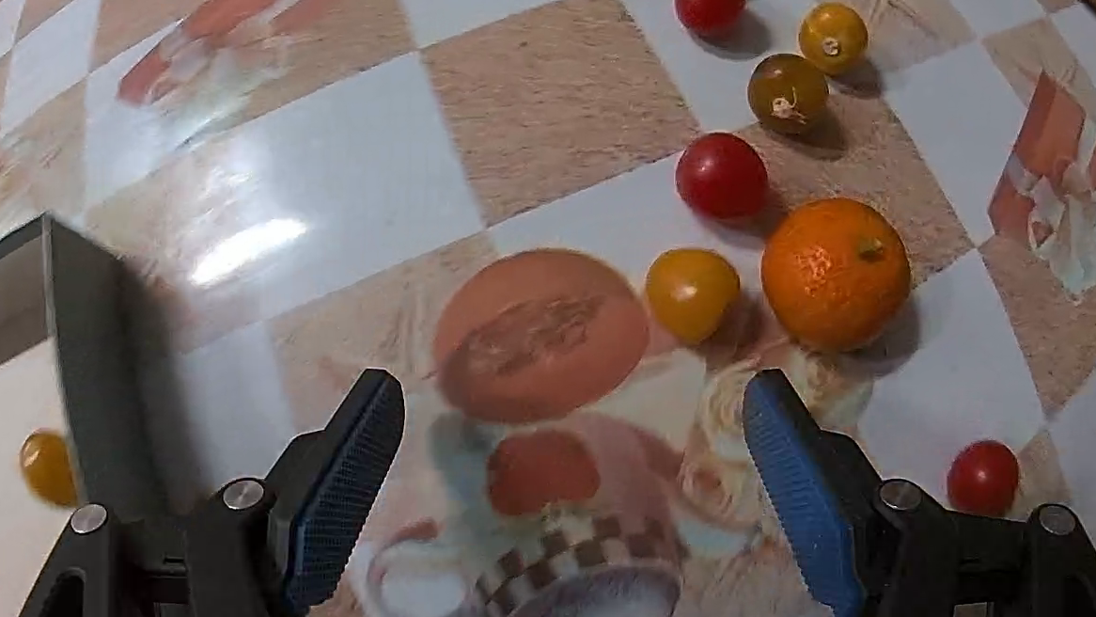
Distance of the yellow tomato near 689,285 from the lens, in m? 0.127 meters
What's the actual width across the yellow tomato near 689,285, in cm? 2.0 centimeters
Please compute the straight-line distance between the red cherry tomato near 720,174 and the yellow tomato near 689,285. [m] 0.028 meters
